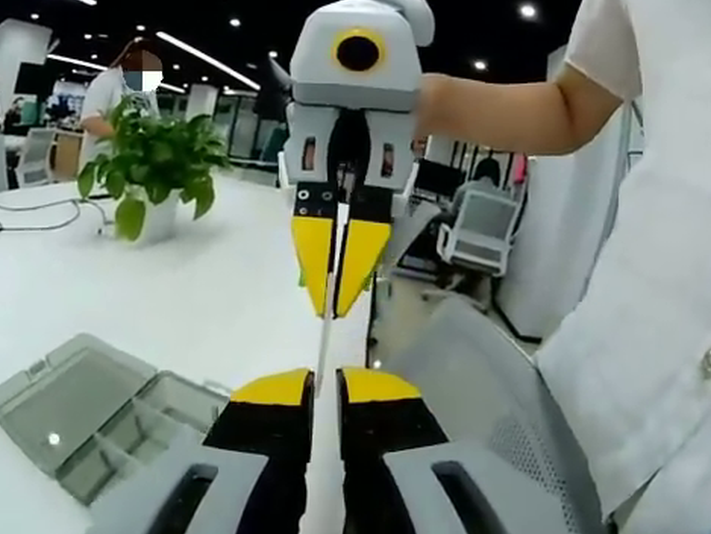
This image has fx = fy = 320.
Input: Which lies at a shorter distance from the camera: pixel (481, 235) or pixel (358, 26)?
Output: pixel (358, 26)
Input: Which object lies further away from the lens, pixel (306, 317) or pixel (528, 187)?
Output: pixel (528, 187)
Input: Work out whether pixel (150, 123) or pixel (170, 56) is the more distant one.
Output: pixel (170, 56)
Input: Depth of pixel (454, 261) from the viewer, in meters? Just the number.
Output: 2.36
